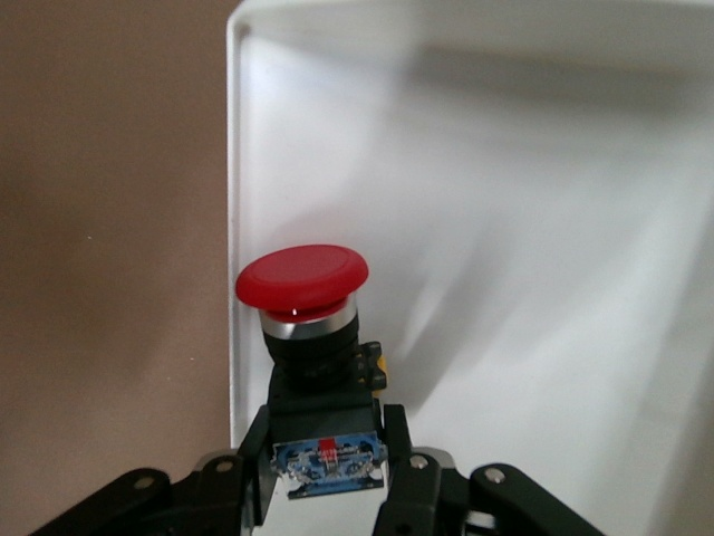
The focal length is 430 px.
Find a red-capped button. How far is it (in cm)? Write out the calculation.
Position in the image: (301, 278)
Edge pixels: (235, 285), (367, 271)
Size in pixels = √((367 - 235)² + (285 - 271)²) = 133 px
Real size ≈ 4.5 cm
Depth = focal length × real size / size in pixels = 430 × 4.5 / 133 = 14.5 cm
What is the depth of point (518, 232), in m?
0.22
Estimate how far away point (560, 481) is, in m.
0.24
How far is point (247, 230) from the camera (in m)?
0.24
